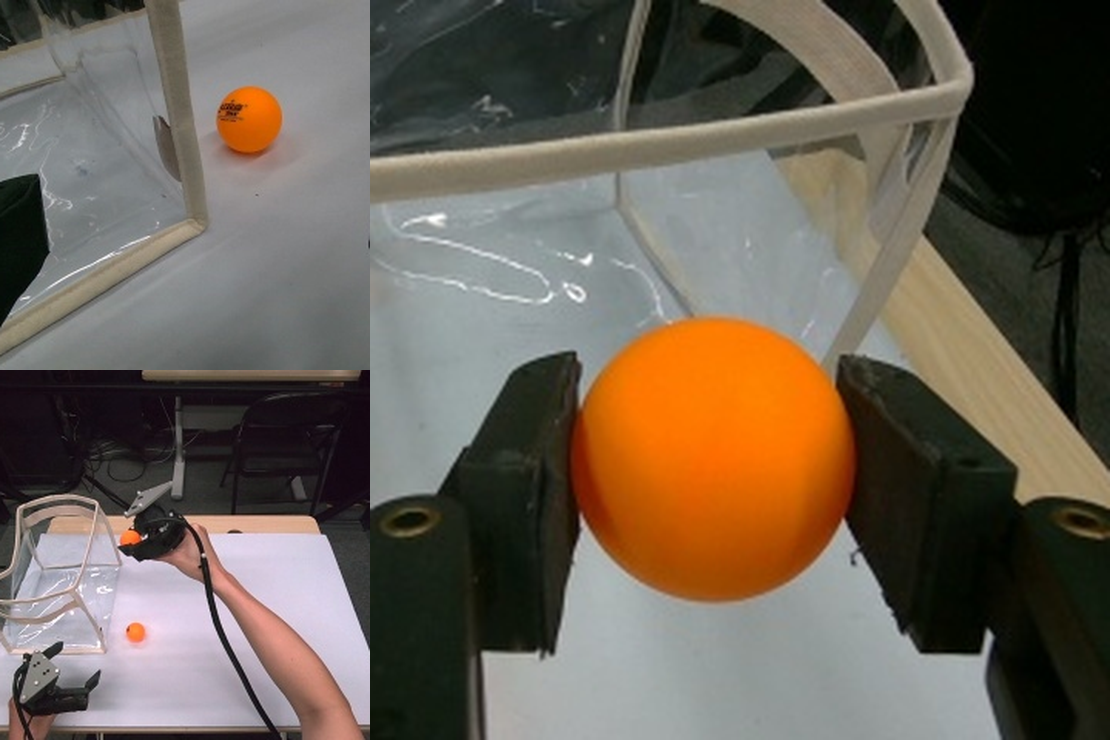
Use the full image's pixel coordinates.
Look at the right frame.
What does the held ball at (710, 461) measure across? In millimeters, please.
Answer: It's about 40 mm across.
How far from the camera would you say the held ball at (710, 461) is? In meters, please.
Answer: 0.085 m, roughly.
